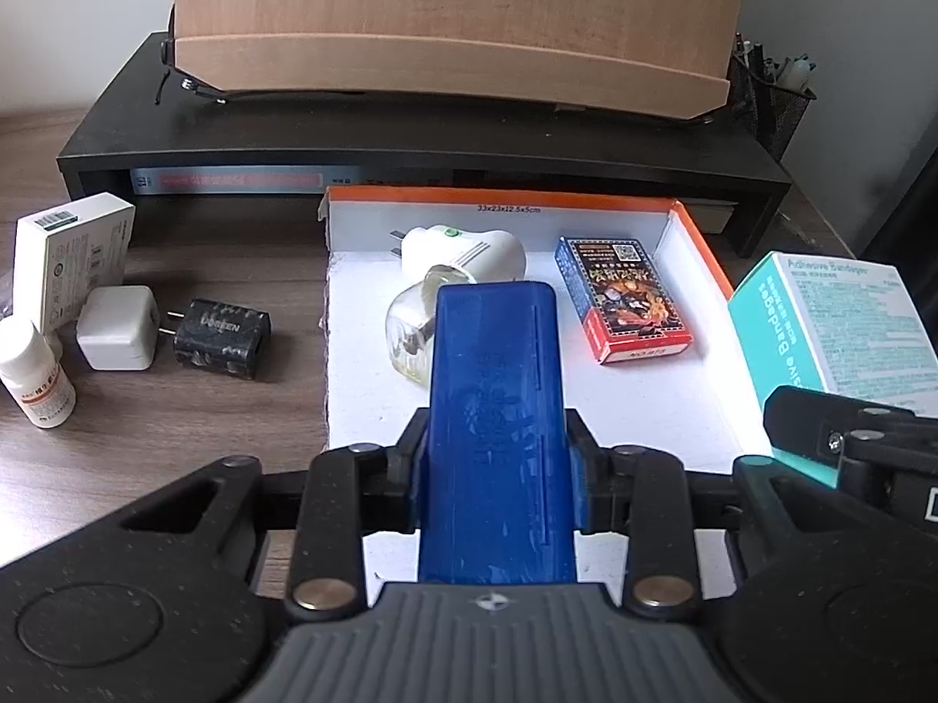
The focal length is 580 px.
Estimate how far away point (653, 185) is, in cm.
37.2
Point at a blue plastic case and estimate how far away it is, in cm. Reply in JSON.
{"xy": [494, 426], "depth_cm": 12.1}
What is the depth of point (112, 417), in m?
0.241
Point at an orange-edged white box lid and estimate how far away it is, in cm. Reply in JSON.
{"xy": [692, 243], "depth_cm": 35.0}
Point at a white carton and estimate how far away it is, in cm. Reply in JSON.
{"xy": [72, 258], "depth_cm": 23.3}
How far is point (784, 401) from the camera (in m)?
0.144
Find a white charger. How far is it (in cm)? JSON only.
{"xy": [117, 326], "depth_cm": 24.7}
